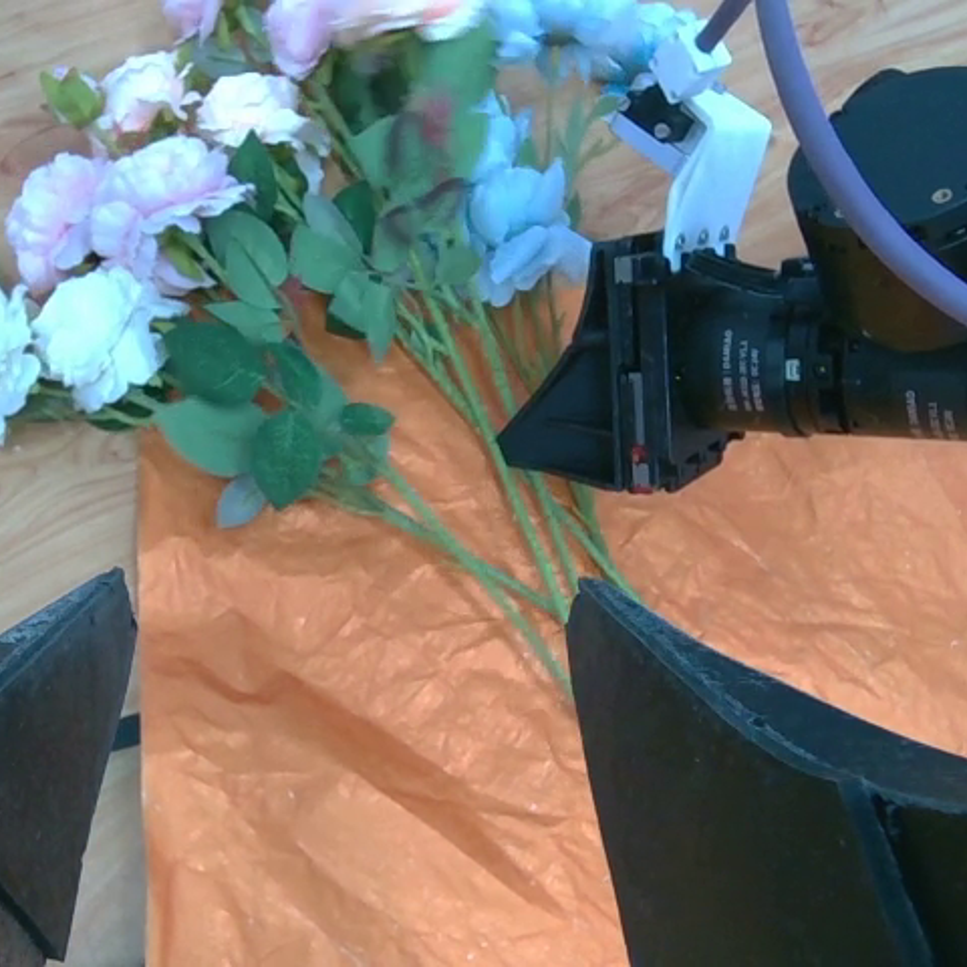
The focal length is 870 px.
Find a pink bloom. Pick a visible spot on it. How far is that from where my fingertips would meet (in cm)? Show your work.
Where the fingertips would meet: pixel (349, 594), depth ≈ 14.9 cm
Pink bloom: pixel (55, 202), depth ≈ 40.3 cm
Ahead = object depth - fingertip depth = 40.3 - 14.9 = 25.4 cm
Right of the fingertips ≈ -13.9 cm
Down from the fingertips ≈ -15.2 cm
Distance = sqrt(ahead^2 + right^2 + down^2) = sqrt(25.4^2 + (-13.9)^2 + (-15.2)^2) = 32.7 cm
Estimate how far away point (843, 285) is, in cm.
25.3
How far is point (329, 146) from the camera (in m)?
0.462
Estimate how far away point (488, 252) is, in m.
0.430
